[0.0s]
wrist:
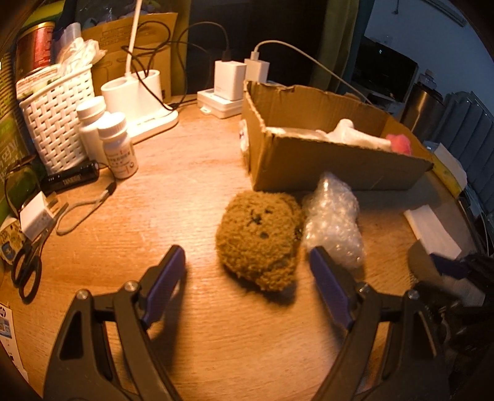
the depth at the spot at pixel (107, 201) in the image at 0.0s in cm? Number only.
14.5
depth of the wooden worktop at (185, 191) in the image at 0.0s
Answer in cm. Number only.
16.5
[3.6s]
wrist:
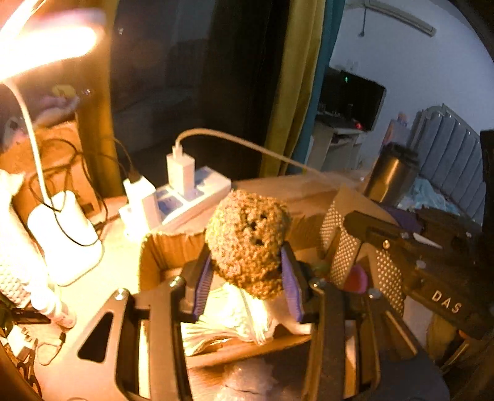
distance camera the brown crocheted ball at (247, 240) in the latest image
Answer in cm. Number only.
10.2
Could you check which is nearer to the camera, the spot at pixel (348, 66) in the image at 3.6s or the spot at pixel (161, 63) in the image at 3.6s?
spot at pixel (161, 63) in the image at 3.6s
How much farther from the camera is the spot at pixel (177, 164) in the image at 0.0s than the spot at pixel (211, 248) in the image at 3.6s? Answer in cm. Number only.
8.3
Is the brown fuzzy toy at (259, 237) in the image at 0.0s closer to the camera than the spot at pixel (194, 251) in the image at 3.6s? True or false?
True.
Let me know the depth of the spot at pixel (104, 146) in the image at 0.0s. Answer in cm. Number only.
13.2
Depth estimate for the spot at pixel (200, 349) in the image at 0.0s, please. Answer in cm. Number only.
8.7
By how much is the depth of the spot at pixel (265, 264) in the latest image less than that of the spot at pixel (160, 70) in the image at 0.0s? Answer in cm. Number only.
13.7
